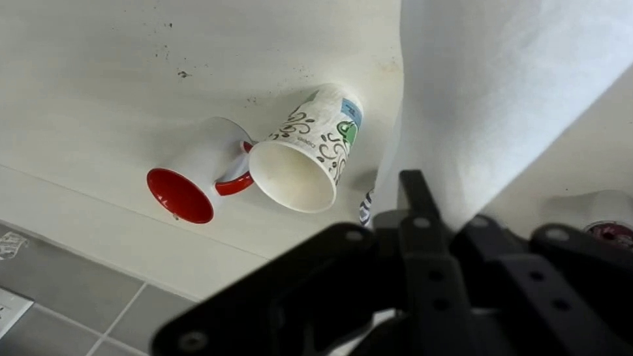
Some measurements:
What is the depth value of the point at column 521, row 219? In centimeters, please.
51.0 centimeters
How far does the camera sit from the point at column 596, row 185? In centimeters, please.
44.1 centimeters
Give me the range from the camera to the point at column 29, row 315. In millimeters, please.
784 millimeters
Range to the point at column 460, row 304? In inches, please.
3.5 inches
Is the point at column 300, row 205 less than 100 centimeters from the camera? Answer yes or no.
yes
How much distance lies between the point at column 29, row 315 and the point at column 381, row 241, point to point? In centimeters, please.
83.0 centimeters
